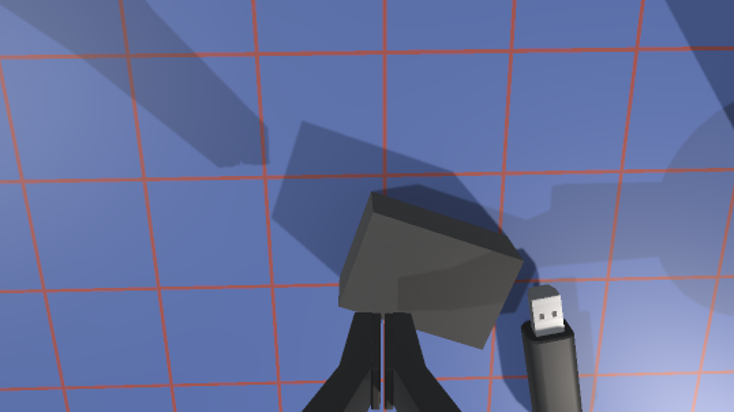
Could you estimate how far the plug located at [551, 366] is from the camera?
Relative to the camera, the plug located at [551, 366] sits at a depth of 17.1cm.
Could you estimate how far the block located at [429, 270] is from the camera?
Relative to the camera, the block located at [429, 270] sits at a depth of 15.5cm.
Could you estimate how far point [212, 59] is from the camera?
Relative to the camera, point [212, 59] sits at a depth of 15.4cm.
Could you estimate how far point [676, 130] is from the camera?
Relative to the camera, point [676, 130] sits at a depth of 16.3cm.
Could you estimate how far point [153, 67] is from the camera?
Relative to the camera, point [153, 67] sits at a depth of 15.5cm.
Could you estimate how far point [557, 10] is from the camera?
Relative to the camera, point [557, 10] sits at a depth of 15.3cm.
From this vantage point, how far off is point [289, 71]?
Relative to the camera, point [289, 71] sits at a depth of 15.6cm.
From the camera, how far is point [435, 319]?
In camera coordinates, point [435, 319] has a depth of 15.9cm.
